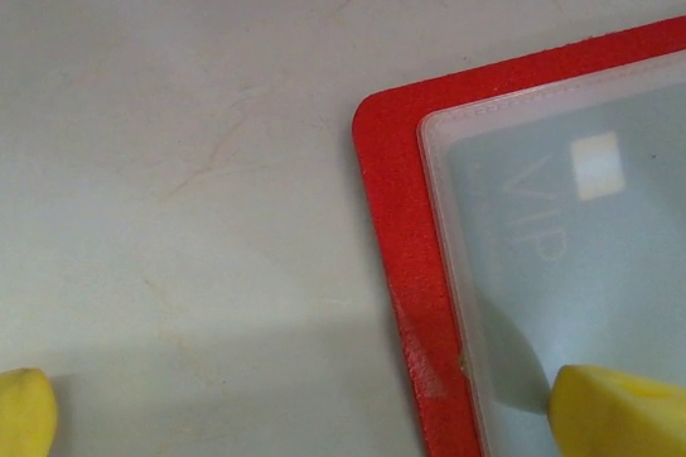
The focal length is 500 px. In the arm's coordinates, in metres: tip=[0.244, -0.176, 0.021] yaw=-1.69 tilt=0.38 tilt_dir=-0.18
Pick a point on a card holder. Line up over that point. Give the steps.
Card holder: pixel (411, 285)
Going straight down, the gripper lands at: (299, 379)
Offset right in the image ≈ 0.022 m
Offset up in the image ≈ 0.020 m
Image right, in the arm's axes = (cos(yaw), sin(yaw)) = (cos(-1.69), sin(-1.69)) = (-0.119, -0.993)
Image up, in the arm's axes = (-sin(yaw), cos(yaw)) = (0.993, -0.119)
Move = offset right × image right + offset up × image up = 0.022 × (-0.119, -0.993) + 0.020 × (0.993, -0.119) = (0.017, -0.024) m
New position = tip + move = (0.244, -0.176) + (0.017, -0.024) = (0.261, -0.200) m
Length of the move = √(0.017² + (-0.024)²) = 0.029 m
Lined up before the move (within 0.02 m)? 0.029 ≥ 0.02, so no
